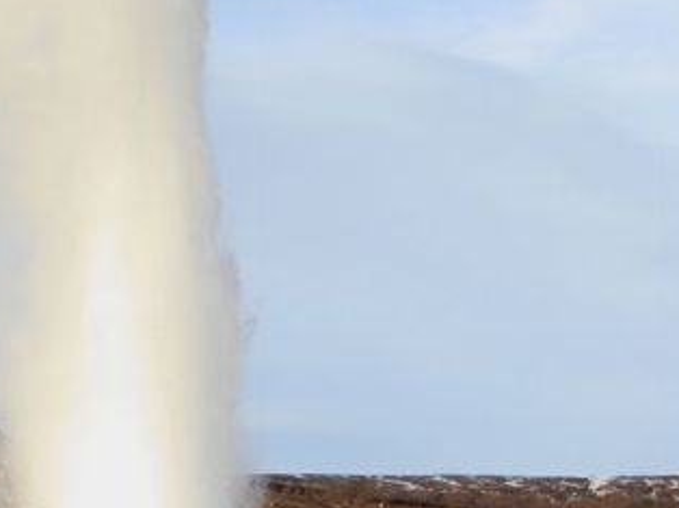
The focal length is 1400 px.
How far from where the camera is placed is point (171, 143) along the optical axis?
2513 centimetres

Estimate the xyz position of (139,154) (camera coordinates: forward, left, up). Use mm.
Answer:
(25055, 3565, 1783)

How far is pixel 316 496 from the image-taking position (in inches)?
2765

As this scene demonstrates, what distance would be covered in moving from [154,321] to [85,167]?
3.16m

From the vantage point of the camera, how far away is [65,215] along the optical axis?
82.5 ft

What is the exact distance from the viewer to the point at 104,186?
25.0 meters

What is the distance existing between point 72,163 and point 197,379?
183 inches

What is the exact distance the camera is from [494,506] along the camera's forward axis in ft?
252

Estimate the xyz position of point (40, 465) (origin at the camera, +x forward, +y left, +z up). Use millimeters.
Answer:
(24292, 5071, -3573)

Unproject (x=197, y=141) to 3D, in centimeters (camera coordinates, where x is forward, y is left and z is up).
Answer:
(2542, 257, 205)

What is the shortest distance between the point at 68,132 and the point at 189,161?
2.37m

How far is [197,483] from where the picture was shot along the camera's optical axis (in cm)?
2354

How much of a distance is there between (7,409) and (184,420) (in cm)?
350

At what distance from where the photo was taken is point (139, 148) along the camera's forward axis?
25078 millimetres

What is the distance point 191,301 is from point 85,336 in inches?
75.8

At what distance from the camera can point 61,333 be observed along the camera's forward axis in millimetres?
24744

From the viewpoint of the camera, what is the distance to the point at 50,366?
972 inches
